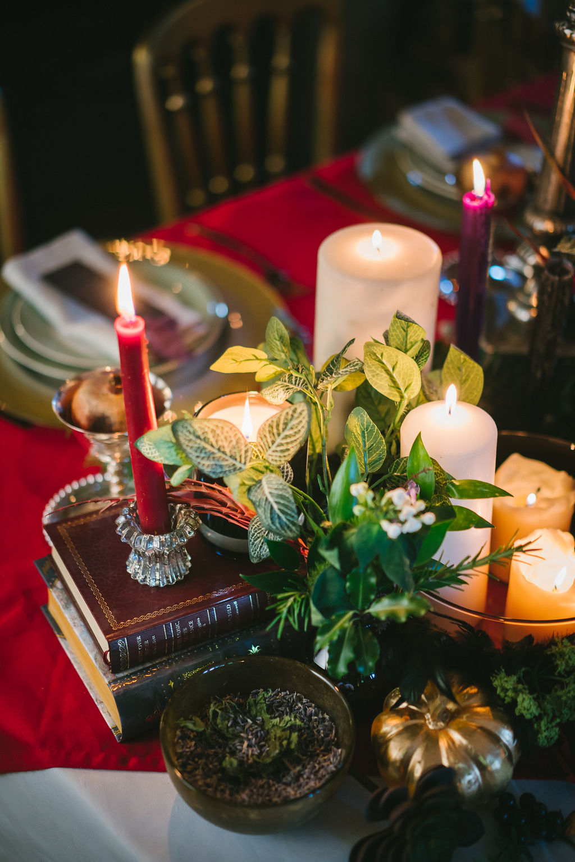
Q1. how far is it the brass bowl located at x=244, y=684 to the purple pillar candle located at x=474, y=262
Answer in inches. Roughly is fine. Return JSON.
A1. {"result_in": 16}

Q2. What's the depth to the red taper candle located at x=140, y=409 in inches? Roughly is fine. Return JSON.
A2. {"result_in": 34}

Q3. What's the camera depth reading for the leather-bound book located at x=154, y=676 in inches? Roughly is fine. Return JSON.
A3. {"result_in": 35}

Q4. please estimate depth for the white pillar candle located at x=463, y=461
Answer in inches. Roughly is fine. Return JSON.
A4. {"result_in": 34}

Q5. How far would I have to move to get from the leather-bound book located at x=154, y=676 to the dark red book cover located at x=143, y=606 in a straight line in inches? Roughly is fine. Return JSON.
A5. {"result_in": 2}

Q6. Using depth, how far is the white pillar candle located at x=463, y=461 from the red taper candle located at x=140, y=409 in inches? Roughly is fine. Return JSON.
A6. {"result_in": 9}

